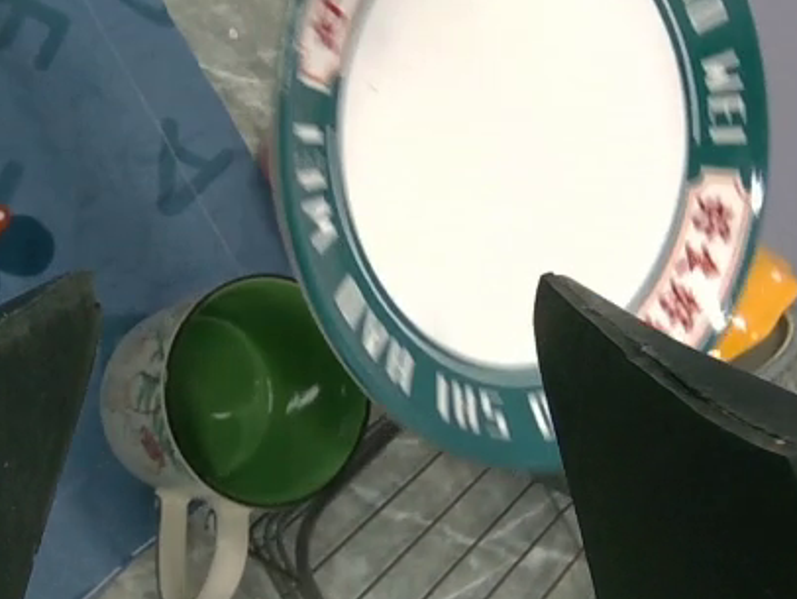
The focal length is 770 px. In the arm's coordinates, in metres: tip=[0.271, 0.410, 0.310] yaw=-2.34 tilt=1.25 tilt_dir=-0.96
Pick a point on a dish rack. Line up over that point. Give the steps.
Dish rack: pixel (434, 562)
Spot straight below the gripper: (43, 391)
Error right in the picture: about 0.251 m
Error up in the picture: about -0.094 m
Picture right, in the arm's axes = (cos(yaw), sin(yaw)) = (cos(-2.34), sin(-2.34)) = (-0.696, -0.718)
Picture up, in the arm's axes = (-sin(yaw), cos(yaw)) = (0.718, -0.696)
Move = error right * picture right + error up * picture up = 0.251 * (-0.696, -0.718) + (-0.094) * (0.718, -0.696) = (-0.242, -0.115) m
Goal = tip + move = (0.271, 0.410) + (-0.242, -0.115) = (0.029, 0.295) m
Length of the move = sqrt((-0.242)^2 + (-0.115)^2) = 0.268 m
Lined up to begin with (within 0.02 m)? 0.268 >= 0.02, so no
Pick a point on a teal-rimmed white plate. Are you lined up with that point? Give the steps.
Teal-rimmed white plate: pixel (523, 97)
Spot straight below the gripper: (43, 391)
Error right in the picture: about 0.094 m
Error up in the picture: about 0.080 m
Picture right, in the arm's axes = (cos(yaw), sin(yaw)) = (cos(-2.34), sin(-2.34)) = (-0.696, -0.718)
Picture up, in the arm's axes = (-sin(yaw), cos(yaw)) = (0.718, -0.696)
Move = error right * picture right + error up * picture up = 0.094 * (-0.696, -0.718) + 0.080 * (0.718, -0.696) = (-0.008, -0.123) m
Goal = tip + move = (0.271, 0.410) + (-0.008, -0.123) = (0.263, 0.287) m
Length of the move = sqrt((-0.008)^2 + (-0.123)^2) = 0.123 m
Lined up (within 0.02 m)? 0.123 >= 0.02, so no
